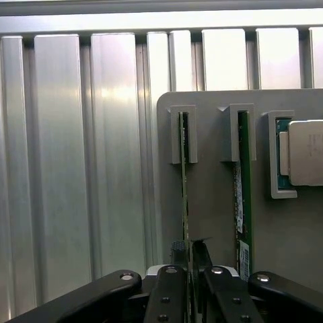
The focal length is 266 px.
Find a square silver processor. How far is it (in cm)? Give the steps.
Position in the image: (315, 153)
Opposite edges: (317, 120), (317, 186)
Apparent size = 186 - 120 = 66 px
Physical size ≈ 4.3 cm
Depth = focal length × physical size / apparent size = 266 × 4.3 / 66 = 17.3 cm
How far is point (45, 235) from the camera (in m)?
0.188
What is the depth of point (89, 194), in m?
0.189
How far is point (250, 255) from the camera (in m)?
0.159
